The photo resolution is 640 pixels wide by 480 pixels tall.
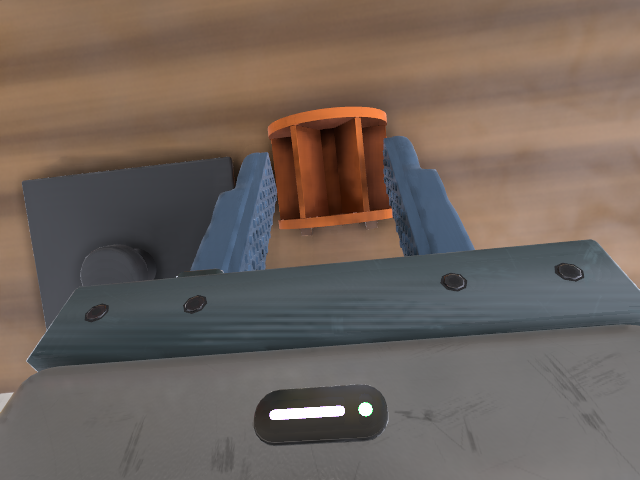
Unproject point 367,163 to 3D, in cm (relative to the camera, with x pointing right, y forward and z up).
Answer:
(2.2, 17.8, 3.6)

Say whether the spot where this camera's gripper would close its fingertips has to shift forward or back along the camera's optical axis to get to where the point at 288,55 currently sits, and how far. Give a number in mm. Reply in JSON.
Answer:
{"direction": "forward", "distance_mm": 44}

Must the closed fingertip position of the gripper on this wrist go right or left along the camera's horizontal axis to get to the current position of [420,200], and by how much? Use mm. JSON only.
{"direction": "right", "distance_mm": 27}

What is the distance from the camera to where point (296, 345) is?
6.6cm

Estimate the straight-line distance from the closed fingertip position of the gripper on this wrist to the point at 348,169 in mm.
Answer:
10

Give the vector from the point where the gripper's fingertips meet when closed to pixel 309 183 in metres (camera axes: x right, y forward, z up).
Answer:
(-0.008, 0.002, -0.007)

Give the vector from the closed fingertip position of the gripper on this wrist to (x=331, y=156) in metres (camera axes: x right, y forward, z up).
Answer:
(0.002, 0.011, 0.006)

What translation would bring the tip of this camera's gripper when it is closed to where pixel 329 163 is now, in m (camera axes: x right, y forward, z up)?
(0.001, 0.011, 0.003)

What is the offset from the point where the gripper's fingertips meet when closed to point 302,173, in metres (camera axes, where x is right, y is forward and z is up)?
(-0.011, -0.002, -0.004)

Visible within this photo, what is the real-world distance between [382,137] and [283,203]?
0.184 feet

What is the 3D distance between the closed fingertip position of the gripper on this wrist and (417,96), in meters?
0.079

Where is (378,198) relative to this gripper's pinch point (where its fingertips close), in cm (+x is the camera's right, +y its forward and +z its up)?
(2.5, 1.8, -1.2)

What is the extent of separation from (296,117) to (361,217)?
0.049 m

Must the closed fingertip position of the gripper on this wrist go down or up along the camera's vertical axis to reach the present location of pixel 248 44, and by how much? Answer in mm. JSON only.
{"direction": "up", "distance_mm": 75}

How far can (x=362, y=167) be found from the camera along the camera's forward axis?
0.157m

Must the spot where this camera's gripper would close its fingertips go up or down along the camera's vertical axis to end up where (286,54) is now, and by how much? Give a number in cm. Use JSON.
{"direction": "up", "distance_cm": 6.9}

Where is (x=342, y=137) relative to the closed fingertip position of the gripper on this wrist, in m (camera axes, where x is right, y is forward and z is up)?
(0.007, 0.004, 0.013)

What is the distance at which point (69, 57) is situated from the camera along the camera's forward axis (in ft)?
0.700

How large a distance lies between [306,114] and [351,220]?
0.047m

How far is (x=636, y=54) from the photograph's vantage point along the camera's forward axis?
19.3 centimetres
